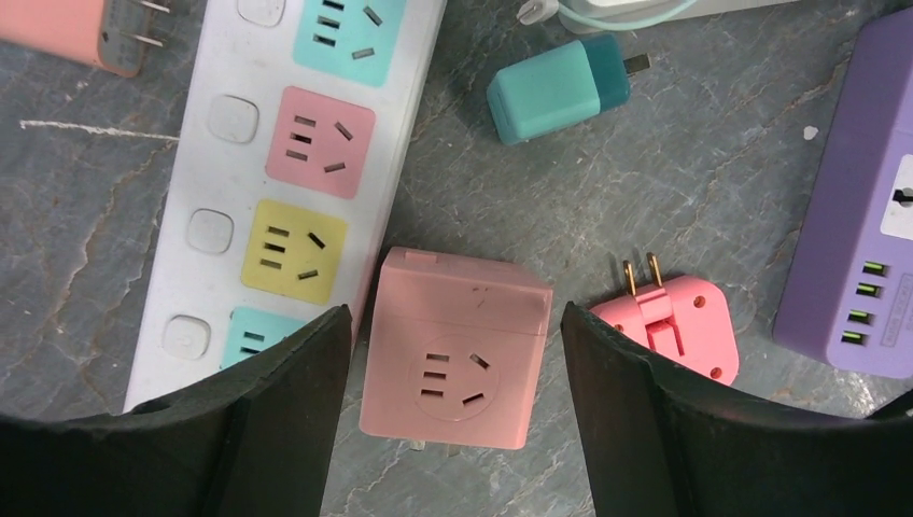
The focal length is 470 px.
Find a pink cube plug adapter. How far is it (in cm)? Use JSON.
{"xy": [454, 345], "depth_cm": 15.5}
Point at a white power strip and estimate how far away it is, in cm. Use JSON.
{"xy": [291, 162], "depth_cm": 17.0}
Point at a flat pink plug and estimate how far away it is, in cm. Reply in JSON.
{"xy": [672, 324], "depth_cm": 21.1}
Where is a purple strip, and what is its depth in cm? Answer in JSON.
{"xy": [851, 248], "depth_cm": 19.8}
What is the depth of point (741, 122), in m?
0.215
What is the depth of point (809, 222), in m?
0.220
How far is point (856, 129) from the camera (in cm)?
20.5
